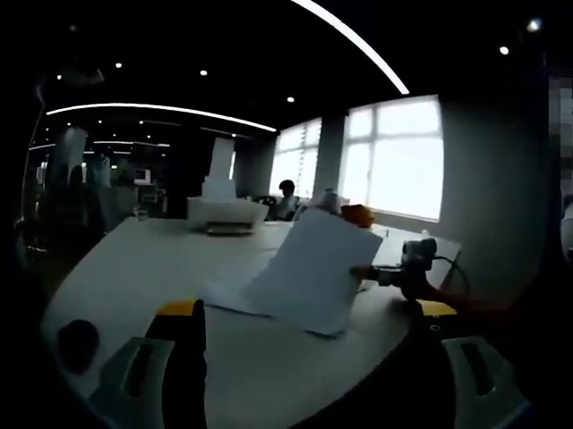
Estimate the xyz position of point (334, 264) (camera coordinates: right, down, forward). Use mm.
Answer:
(69, 110, 406)

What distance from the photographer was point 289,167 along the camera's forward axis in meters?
4.313

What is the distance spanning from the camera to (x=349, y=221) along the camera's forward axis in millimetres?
1752

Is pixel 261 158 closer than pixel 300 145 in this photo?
No

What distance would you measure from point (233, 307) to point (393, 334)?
11.75 inches

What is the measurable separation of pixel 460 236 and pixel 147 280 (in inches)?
101.42

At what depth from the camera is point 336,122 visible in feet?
10.479

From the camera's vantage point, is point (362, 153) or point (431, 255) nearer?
point (431, 255)

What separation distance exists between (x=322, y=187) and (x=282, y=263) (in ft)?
10.117

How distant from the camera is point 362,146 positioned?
281.8 centimetres

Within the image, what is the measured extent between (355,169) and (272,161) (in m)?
2.711

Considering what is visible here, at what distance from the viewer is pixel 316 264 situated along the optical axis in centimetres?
41.2

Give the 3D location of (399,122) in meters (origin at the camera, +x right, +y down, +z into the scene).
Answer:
(1.415, -1.360, 2.274)

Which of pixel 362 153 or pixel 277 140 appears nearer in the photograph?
pixel 362 153

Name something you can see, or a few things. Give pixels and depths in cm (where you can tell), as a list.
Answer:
- person [286,197]
- white printer [226,211]: 88.2 cm
- big white table [134,267]
- bright windows [394,155]

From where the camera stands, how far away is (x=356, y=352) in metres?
0.225

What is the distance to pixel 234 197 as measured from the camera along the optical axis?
1.147 metres

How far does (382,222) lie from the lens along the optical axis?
251.6 cm
